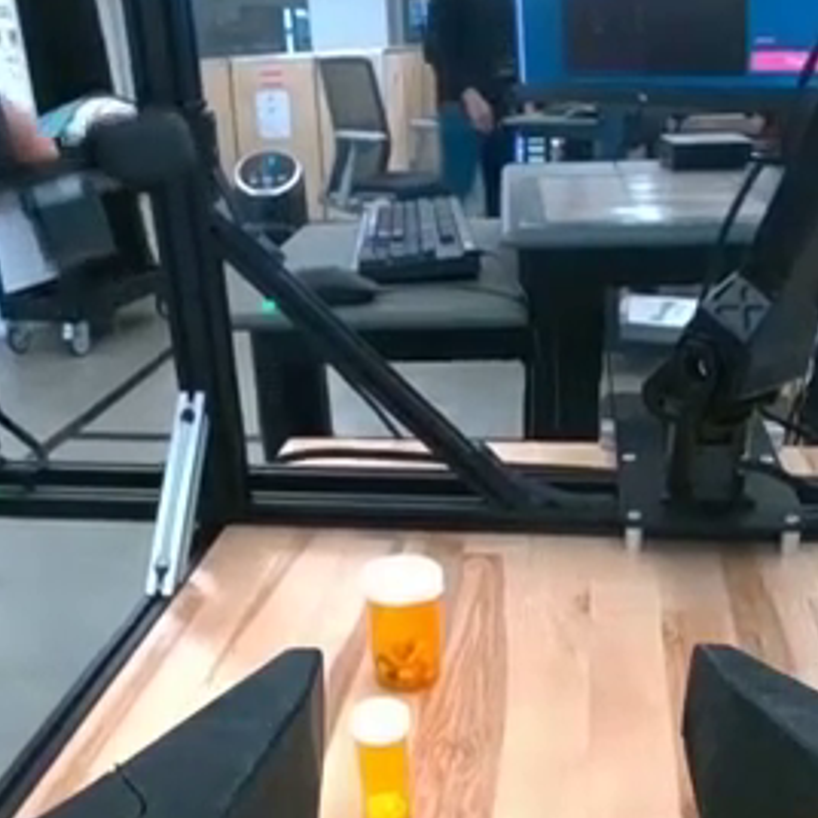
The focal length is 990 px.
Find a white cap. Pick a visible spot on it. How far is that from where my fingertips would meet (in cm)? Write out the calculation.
Where the fingertips would meet: at (508, 689), depth ≈ 10.9 cm
White cap: at (398, 578), depth ≈ 54.6 cm
Forward = object depth − fingertip depth = 54.6 − 10.9 = 43.7 cm
Right of the fingertips ≈ -1.8 cm
Down from the fingertips ≈ 1.3 cm
Total distance = √(forward² + right² + down²) = √(43.7² + (-1.8)² + 1.3²) = 43.8 cm
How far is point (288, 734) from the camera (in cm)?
8.8
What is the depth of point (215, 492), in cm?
75.1
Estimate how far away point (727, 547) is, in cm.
69.8
